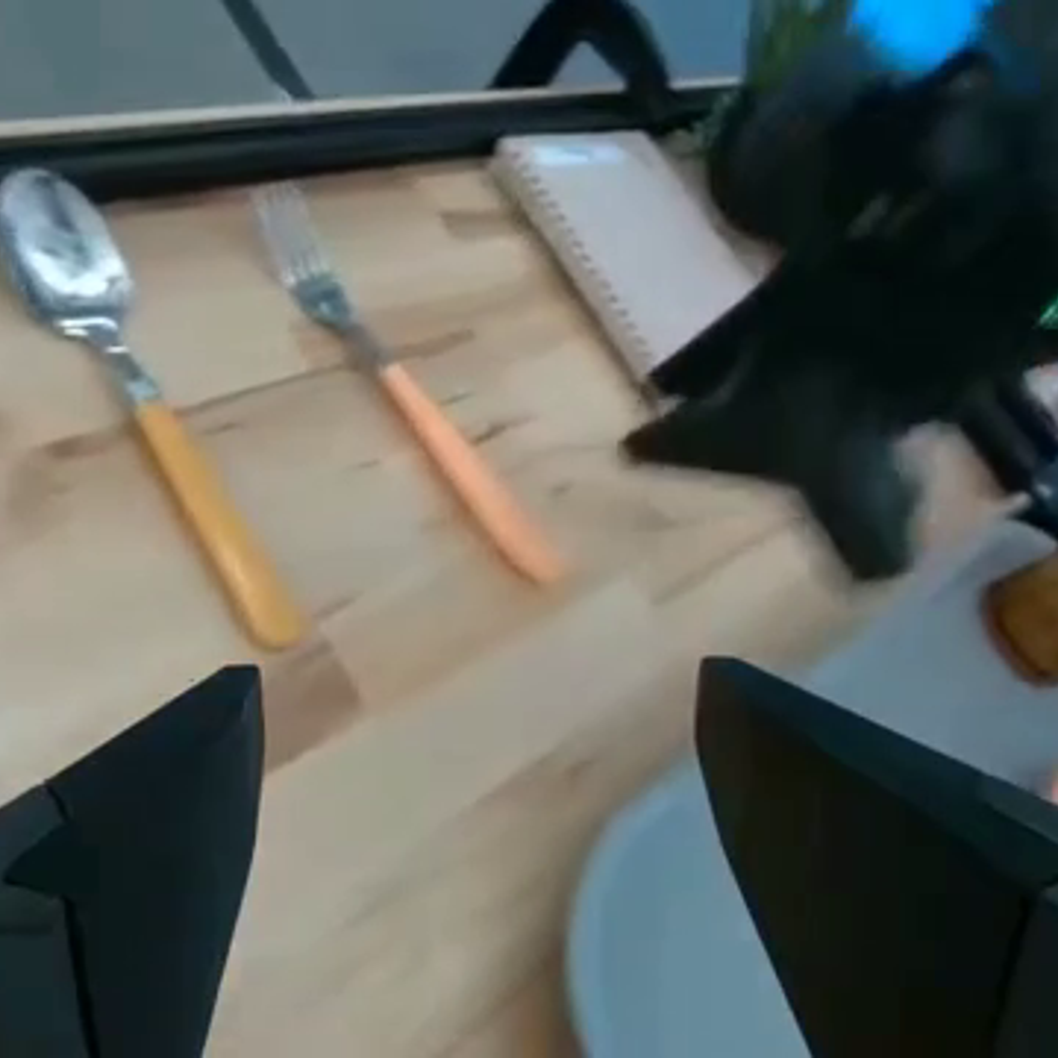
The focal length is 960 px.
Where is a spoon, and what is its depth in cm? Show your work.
Position in the image: (60, 251)
Edges: (17, 171), (255, 643)
Size in the image = sqrt((255 - 17)**2 + (643 - 171)**2) = 529 px
Real size ~ 19.2 cm
Distance = focal length * real size / size in the image = 960 * 19.2 / 529 = 34.8 cm
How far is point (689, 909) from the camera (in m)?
0.350
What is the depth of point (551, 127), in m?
0.536
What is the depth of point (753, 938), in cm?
35.6
